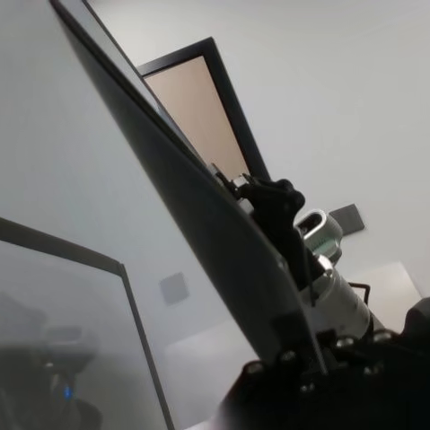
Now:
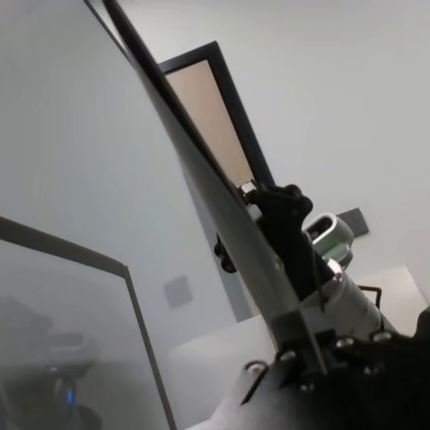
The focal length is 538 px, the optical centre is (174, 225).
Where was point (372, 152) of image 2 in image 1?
[367, 148]
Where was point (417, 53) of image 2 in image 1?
[413, 49]
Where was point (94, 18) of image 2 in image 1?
[89, 15]
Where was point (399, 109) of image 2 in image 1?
[395, 106]
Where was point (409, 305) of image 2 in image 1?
[405, 301]
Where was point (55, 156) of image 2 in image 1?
[50, 155]
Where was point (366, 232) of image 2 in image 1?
[362, 228]
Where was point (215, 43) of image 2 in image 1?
[211, 39]
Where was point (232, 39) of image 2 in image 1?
[227, 36]
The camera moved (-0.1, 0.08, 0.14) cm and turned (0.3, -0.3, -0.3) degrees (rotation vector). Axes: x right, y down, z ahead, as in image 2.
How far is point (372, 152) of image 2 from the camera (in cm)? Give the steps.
In image 1: (367, 148)
Lens distortion: small
Corrected for the turn = (367, 148) rotated by (-0.3, 0.3, 0.3) degrees = (370, 152)
Parallax in x = 370 - 372 = -2 px, too small to triangulate
Depth by eye ≈ 173.9 cm
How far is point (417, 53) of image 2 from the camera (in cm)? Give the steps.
In image 1: (413, 49)
Lens distortion: small
Corrected for the turn = (413, 49) rotated by (-0.3, 0.3, 0.3) degrees = (417, 53)
Parallax in x = 417 - 417 = 0 px, too small to triangulate
Depth by eye ≈ 178.4 cm
